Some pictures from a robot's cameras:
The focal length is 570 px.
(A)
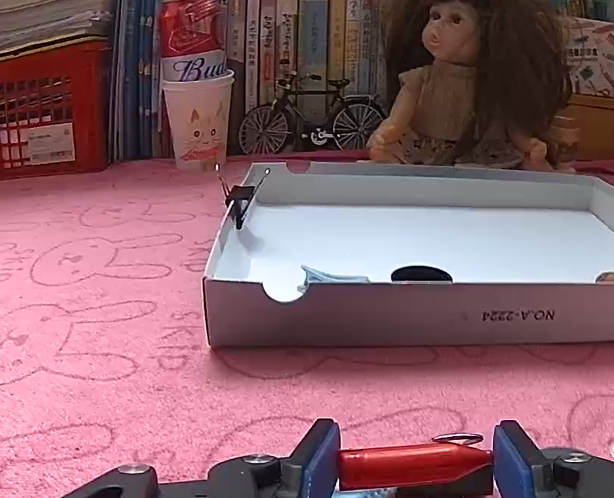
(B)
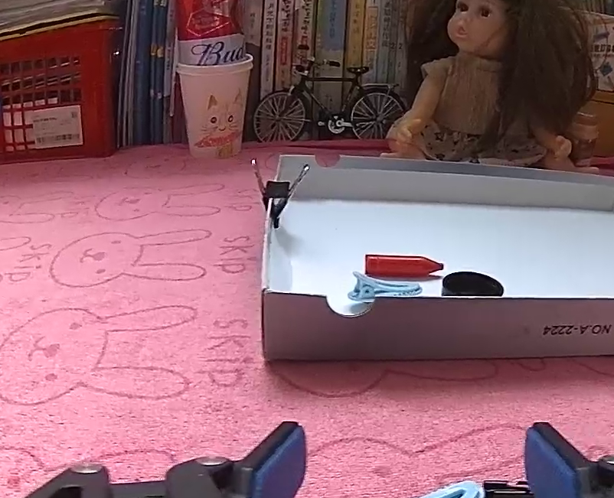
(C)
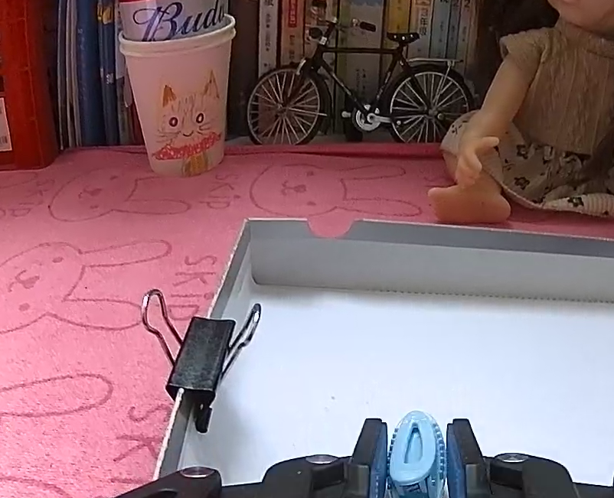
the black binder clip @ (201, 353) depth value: 18 cm
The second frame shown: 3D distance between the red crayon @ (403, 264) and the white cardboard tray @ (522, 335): 9 cm
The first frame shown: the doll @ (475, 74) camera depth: 54 cm
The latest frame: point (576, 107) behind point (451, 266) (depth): 7 cm
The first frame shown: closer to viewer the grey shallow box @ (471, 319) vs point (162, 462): point (162, 462)
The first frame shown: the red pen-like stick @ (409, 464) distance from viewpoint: 13 cm
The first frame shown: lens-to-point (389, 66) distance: 61 cm
